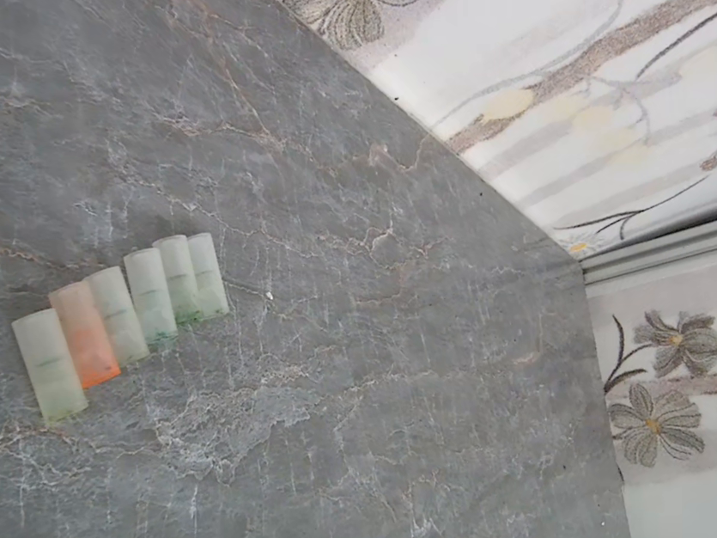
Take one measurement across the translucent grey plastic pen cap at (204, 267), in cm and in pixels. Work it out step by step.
True span ≈ 3.6 cm
Edges: (197, 234), (215, 316)
Apparent span = √((215 - 197)² + (316 - 234)²) = 84 px
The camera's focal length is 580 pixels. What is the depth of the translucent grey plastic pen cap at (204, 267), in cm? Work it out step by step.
Distance from the camera = focal length · true span / apparent span = 580 · 3.6 / 84 = 24.9 cm
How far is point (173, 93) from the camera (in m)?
0.290
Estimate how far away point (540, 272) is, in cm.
64.3
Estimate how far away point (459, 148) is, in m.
0.592
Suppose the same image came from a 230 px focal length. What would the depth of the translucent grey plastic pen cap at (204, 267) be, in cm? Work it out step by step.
Distance from the camera = focal length · true span / apparent span = 230 · 3.6 / 84 = 9.9 cm
